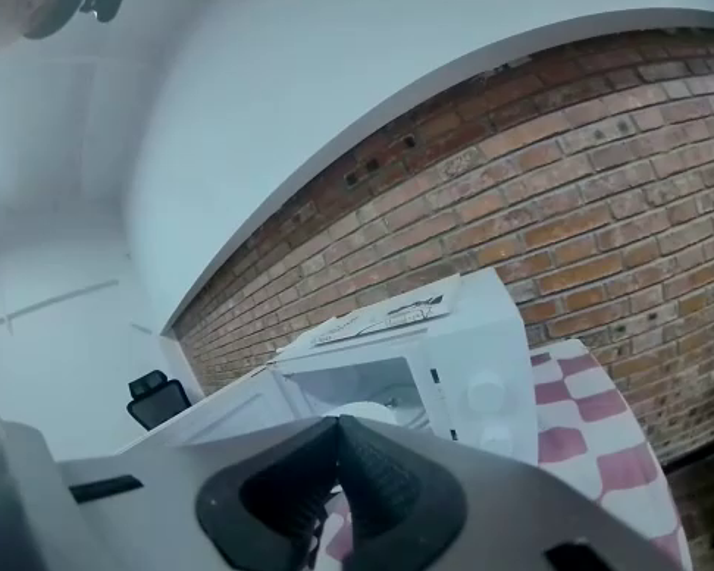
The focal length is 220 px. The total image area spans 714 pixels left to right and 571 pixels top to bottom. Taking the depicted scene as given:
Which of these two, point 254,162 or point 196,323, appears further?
point 196,323

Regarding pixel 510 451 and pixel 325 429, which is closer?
pixel 325 429

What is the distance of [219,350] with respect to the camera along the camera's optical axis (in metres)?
1.338

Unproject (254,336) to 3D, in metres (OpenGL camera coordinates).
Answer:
(-0.531, -0.262, -1.064)

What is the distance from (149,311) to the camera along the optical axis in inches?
68.38

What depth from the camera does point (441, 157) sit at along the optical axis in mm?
511

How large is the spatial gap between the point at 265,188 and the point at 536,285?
30.88 inches

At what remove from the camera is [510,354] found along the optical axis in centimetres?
17.9

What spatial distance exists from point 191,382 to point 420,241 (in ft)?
8.271

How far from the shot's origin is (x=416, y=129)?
1.699 ft

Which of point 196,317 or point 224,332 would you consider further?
point 196,317

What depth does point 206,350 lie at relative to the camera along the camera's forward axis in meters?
1.472

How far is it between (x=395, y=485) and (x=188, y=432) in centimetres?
39.5

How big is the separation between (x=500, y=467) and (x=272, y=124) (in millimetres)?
788

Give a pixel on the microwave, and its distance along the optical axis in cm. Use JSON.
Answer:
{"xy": [467, 355], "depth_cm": 20.0}

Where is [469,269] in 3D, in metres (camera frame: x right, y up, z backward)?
(0.286, 0.045, -0.540)

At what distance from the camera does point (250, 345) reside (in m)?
1.110

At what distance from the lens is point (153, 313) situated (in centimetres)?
165.3
